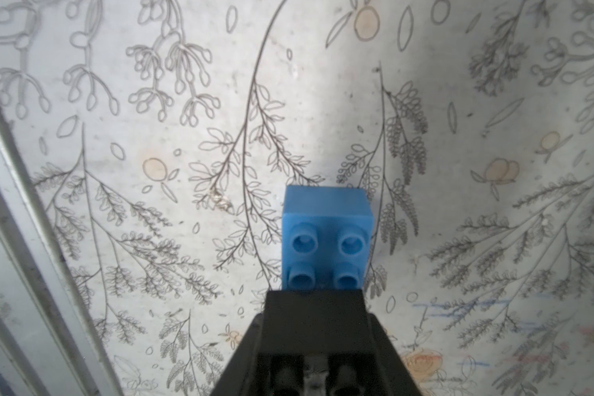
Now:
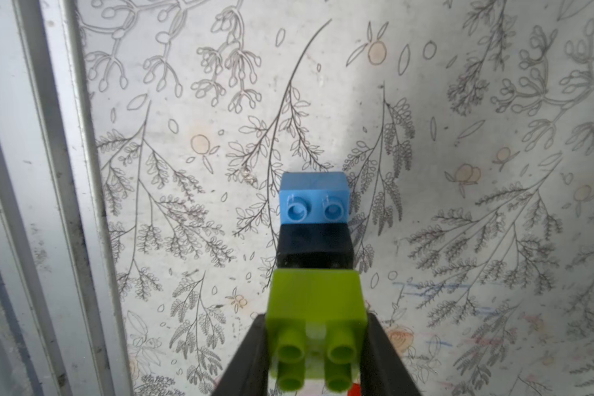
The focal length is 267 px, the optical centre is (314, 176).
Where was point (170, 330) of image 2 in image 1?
[164, 371]
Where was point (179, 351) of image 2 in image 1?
[178, 390]
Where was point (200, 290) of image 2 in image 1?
[189, 330]
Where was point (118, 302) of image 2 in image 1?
[102, 348]
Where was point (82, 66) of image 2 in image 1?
out of view
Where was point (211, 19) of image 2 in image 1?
[136, 7]
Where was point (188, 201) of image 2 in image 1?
[155, 237]
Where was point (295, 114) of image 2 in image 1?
[267, 120]
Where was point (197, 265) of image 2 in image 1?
[180, 304]
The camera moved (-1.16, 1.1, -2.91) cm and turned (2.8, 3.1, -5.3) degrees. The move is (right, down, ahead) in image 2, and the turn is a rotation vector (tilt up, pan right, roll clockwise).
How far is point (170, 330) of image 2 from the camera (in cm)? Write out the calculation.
Same point in image 1: (164, 371)
Lens distortion: small, but non-square pixels can throw off triangulation
Depth: about 17.4 cm
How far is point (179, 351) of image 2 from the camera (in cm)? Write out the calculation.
Same point in image 1: (178, 390)
Lens distortion: small, but non-square pixels can throw off triangulation
Depth: about 18.2 cm
